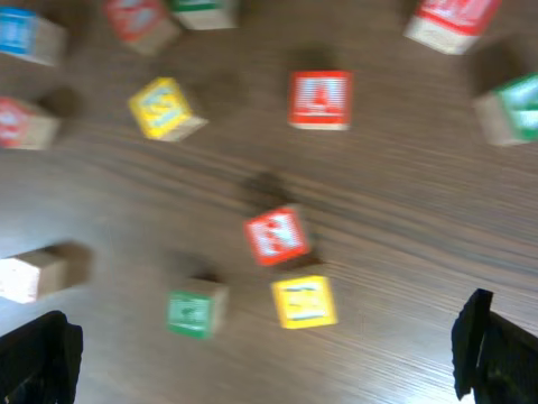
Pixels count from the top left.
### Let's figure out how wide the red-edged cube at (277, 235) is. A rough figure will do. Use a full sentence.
The estimated width of the red-edged cube at (277, 235) is 4 cm.

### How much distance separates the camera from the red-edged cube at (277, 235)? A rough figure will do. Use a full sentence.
The distance between the lens and the red-edged cube at (277, 235) is 23 cm.

